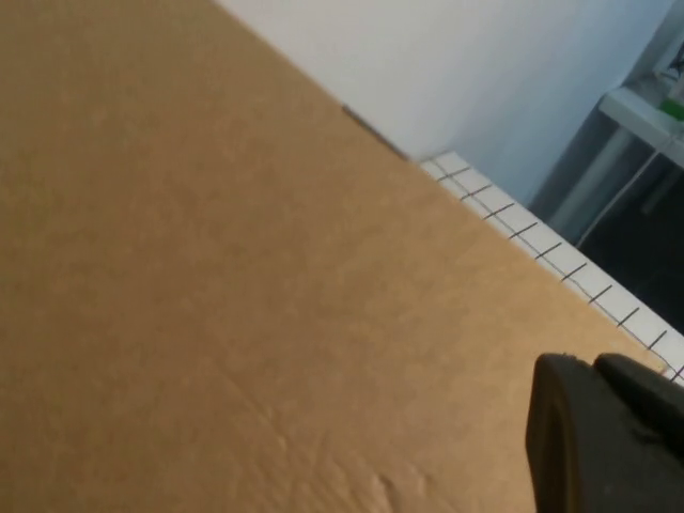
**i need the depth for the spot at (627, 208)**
1400 millimeters

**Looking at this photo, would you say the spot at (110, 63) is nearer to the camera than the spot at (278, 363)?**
no

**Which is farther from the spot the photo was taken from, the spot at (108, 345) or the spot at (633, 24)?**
the spot at (633, 24)

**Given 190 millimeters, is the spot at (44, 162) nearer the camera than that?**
no

